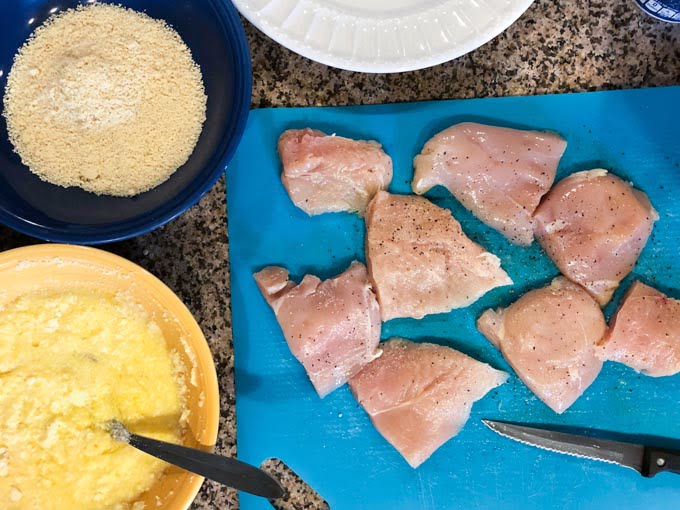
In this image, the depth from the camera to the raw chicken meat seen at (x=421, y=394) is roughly 57.5 centimetres.
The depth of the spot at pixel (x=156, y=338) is 55.4 centimetres.
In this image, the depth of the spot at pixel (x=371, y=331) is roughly 57.8 centimetres.
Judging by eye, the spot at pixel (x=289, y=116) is 58.1 centimetres from the camera.
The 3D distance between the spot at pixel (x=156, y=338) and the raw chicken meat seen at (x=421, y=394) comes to 16.0 centimetres.
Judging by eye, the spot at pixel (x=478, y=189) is 57.9 centimetres from the camera.
